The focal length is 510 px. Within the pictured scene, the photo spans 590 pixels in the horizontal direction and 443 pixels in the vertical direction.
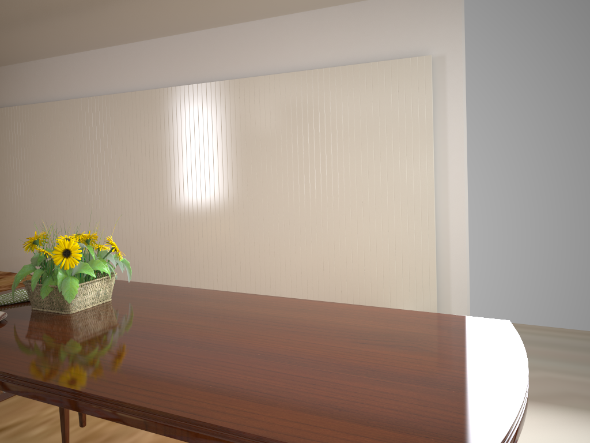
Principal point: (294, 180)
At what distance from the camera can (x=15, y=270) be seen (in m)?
6.02

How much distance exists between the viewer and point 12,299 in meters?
1.62

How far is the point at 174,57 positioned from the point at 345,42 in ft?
5.75

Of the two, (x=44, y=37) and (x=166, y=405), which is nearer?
(x=166, y=405)

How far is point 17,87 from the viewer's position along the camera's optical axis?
5.97 meters

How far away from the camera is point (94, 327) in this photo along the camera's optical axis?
1.34 m

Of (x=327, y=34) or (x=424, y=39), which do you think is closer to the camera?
(x=424, y=39)

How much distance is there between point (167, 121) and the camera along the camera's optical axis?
488cm

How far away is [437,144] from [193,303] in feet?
8.93

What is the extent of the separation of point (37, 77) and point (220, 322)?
5.45 metres

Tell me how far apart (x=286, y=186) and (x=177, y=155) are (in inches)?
47.3

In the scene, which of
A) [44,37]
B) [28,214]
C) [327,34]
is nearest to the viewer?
[327,34]

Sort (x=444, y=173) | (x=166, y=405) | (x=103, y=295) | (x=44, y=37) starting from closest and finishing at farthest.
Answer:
(x=166, y=405)
(x=103, y=295)
(x=444, y=173)
(x=44, y=37)

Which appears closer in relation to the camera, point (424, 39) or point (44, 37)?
point (424, 39)

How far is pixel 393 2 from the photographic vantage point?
392 centimetres

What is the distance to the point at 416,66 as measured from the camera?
3787 millimetres

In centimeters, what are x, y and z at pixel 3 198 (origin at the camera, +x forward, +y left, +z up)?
(606, 347, -21)

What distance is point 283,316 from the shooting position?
4.55 ft

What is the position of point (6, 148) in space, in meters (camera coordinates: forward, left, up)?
(6.00, 3.40, 0.38)

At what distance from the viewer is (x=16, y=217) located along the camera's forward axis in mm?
5964

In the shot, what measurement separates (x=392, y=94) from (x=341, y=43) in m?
0.63

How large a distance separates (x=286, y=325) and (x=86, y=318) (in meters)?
0.58

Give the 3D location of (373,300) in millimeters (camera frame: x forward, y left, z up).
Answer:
(4017, -616, -942)
